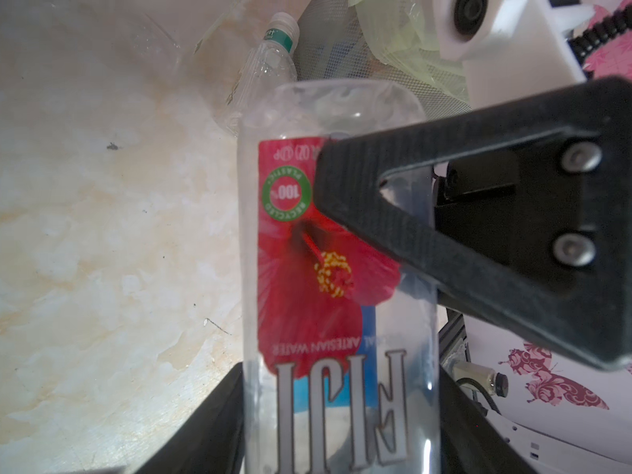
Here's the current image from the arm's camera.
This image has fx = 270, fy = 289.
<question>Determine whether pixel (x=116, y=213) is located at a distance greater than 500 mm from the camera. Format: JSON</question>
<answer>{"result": false}</answer>
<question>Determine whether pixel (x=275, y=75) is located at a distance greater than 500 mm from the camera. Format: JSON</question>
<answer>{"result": false}</answer>
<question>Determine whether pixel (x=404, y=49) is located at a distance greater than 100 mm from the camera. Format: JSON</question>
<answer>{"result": true}</answer>
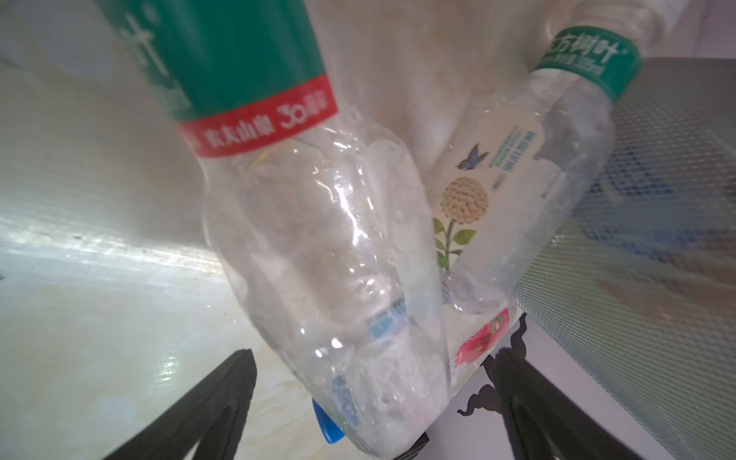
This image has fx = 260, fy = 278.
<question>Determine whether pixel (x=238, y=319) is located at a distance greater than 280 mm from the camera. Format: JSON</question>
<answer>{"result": false}</answer>
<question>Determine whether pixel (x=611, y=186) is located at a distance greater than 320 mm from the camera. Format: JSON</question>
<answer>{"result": false}</answer>
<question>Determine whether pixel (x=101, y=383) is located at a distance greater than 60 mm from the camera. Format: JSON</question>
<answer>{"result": true}</answer>
